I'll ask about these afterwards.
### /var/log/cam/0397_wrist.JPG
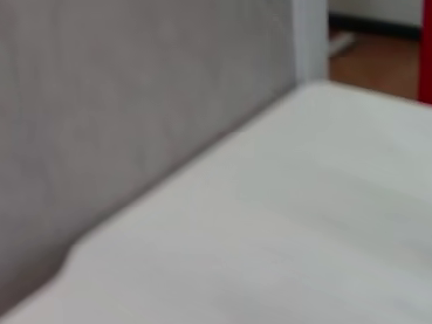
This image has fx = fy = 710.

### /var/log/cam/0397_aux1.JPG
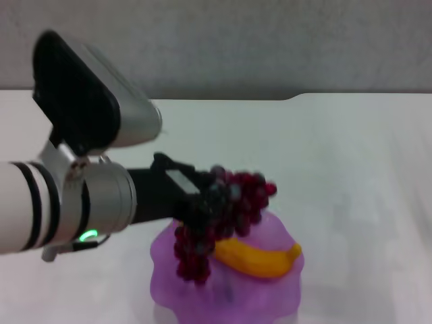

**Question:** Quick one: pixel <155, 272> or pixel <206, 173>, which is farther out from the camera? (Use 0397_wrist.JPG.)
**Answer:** Pixel <206, 173>

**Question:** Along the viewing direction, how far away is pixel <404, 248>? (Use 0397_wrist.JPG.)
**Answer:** Around 26.0 in

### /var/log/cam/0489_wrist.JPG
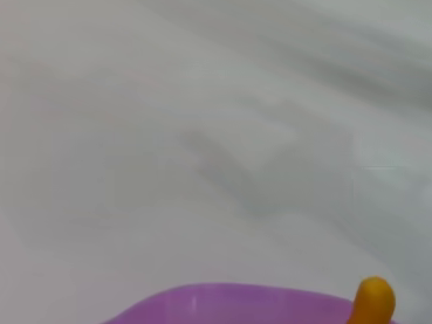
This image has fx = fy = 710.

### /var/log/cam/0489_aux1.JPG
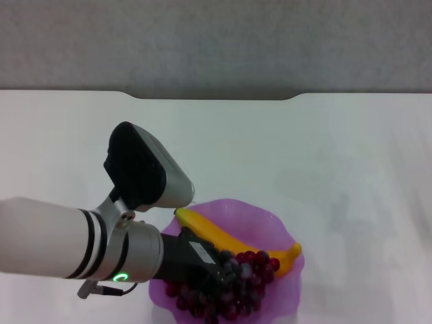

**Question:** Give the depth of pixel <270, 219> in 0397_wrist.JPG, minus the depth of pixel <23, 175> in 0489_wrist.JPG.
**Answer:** 10.2 in

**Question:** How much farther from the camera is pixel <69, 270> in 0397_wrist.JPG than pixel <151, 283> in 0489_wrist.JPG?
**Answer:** 10.7 in

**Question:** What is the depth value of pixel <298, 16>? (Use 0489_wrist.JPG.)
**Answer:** Around 24.2 in

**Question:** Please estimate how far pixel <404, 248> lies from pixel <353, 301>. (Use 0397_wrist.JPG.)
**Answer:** Around 3.3 in

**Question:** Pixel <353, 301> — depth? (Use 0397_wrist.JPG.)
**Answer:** Around 24.1 in

